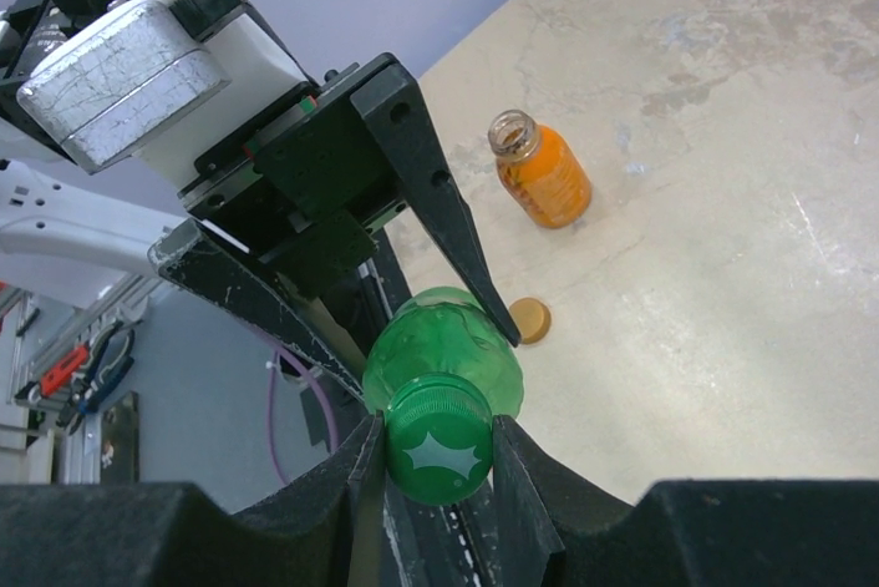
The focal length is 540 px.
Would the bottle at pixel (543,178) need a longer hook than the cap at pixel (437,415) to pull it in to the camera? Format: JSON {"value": "yes"}
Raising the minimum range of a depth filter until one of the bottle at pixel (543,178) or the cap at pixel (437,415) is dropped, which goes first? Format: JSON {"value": "the cap"}
